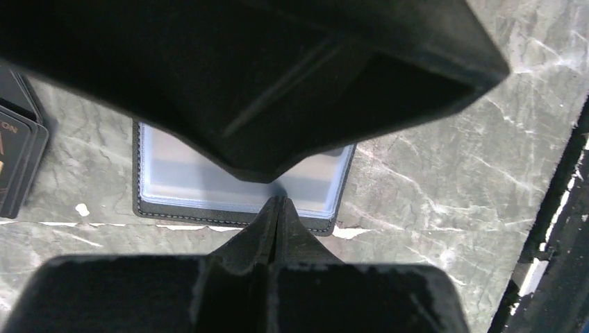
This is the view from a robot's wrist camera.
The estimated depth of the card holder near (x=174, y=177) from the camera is 146 mm.
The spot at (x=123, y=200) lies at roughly 153 mm from the camera.
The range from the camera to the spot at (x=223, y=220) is 159 mm.
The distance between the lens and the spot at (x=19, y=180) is 136 mm.
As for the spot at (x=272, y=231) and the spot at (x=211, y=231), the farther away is the spot at (x=211, y=231).
